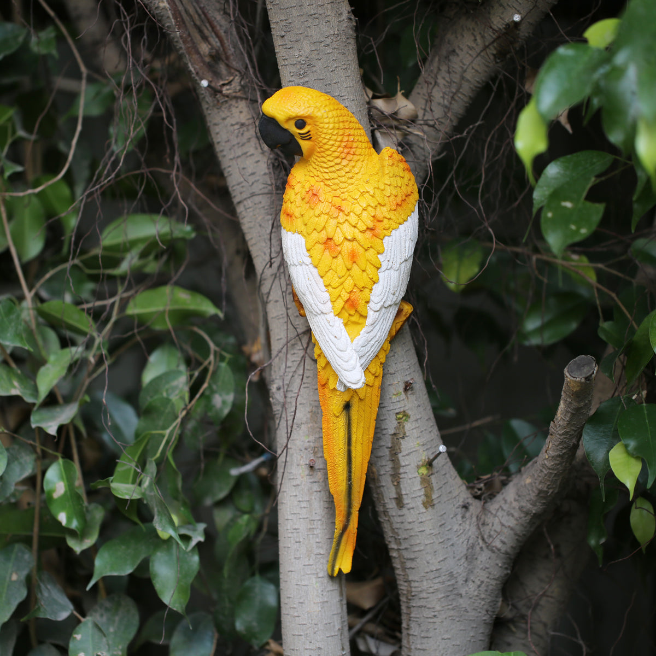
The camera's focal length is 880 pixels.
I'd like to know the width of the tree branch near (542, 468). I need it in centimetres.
2.7 cm
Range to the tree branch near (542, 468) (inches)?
22.5 in
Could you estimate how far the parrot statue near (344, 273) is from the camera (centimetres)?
53.0 cm
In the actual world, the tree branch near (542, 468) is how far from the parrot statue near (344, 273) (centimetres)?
18.3 cm
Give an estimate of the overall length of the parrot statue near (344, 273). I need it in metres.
0.289 m
